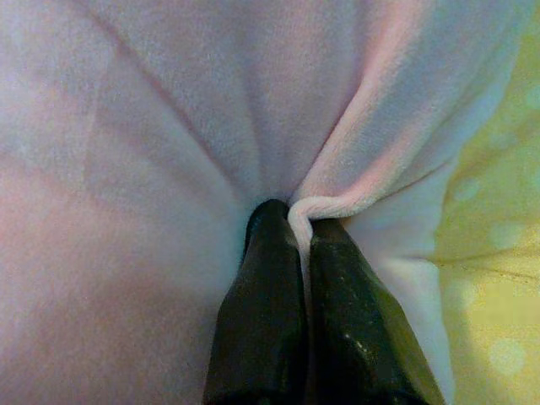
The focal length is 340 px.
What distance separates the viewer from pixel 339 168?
0.277 feet

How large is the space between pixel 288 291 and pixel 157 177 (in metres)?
0.034

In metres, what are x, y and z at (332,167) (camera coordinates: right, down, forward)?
(0.015, -0.008, 0.085)

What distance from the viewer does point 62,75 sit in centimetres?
6.1

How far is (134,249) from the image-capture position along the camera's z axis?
0.207 ft

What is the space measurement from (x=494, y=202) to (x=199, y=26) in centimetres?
10.3

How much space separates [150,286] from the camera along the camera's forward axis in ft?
0.209

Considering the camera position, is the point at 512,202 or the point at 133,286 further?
the point at 512,202

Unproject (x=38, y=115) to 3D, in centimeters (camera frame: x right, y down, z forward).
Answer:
(-4.1, -1.5, 6.0)

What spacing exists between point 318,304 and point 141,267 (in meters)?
0.034

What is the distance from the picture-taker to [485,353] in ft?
0.326

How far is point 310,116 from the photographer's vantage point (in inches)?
3.19

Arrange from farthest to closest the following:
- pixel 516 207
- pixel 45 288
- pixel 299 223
pixel 516 207 > pixel 299 223 > pixel 45 288

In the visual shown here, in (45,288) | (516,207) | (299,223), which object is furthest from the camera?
(516,207)

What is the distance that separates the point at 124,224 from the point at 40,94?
2.7 cm

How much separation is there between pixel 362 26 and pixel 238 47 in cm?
2.7

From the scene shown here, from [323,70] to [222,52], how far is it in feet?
0.073

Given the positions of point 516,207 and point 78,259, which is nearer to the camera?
point 78,259

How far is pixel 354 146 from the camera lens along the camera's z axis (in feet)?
0.266

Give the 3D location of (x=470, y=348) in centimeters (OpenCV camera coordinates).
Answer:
(5.9, 4.4, 10.1)

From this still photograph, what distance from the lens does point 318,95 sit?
0.257ft

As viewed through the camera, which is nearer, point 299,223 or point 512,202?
point 299,223

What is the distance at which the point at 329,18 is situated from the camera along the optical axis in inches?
2.76
